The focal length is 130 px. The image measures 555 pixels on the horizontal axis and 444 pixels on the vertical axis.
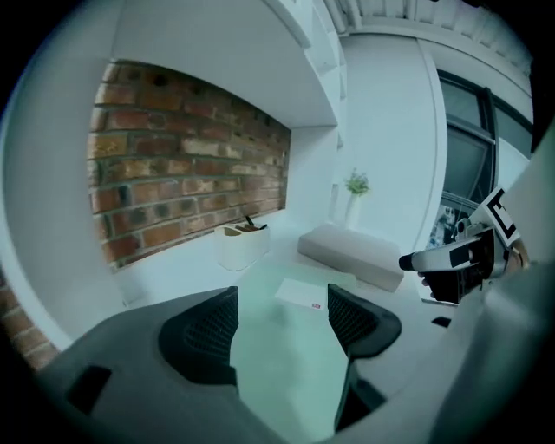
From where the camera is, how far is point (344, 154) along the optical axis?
72.9 centimetres

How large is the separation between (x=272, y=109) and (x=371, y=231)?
94.1 centimetres

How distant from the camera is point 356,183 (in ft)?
1.990

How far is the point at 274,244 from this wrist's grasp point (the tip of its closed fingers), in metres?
0.388

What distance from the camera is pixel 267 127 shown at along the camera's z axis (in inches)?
21.10

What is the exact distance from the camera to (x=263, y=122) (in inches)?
19.76

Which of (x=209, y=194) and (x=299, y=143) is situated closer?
(x=209, y=194)

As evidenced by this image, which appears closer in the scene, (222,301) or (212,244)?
(222,301)

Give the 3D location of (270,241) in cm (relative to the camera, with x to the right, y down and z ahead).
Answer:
(-4.3, 7.6, 51.3)

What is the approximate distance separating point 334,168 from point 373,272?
0.439m

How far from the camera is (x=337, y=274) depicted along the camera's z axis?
0.334 meters

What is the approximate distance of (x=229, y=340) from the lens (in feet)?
0.233

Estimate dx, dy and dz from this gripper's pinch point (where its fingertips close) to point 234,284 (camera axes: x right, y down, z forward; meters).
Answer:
(-0.120, 0.093, 0.174)

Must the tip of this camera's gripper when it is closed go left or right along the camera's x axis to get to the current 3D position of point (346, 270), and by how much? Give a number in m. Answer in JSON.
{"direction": "right", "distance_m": 0.174}

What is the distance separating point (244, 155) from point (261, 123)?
183 millimetres

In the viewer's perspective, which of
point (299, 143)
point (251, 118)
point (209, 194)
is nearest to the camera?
point (209, 194)

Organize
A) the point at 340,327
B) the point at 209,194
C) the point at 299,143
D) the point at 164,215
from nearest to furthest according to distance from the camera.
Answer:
the point at 340,327 → the point at 164,215 → the point at 209,194 → the point at 299,143

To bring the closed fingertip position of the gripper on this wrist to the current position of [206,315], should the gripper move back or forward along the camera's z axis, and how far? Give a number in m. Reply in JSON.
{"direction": "back", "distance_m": 0.058}

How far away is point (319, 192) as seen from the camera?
0.589 metres

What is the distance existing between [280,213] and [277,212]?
2.4cm

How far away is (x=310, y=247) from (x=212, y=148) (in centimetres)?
44.5

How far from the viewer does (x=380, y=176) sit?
715 millimetres

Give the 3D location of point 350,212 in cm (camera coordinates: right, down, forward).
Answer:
(37.7, -5.2, 66.9)

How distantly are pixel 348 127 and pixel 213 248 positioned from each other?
0.993 m

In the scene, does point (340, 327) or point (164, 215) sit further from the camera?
point (164, 215)

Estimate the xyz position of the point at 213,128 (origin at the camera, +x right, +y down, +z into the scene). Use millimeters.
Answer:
(-215, -296, 334)

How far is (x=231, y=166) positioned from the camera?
1.426 ft
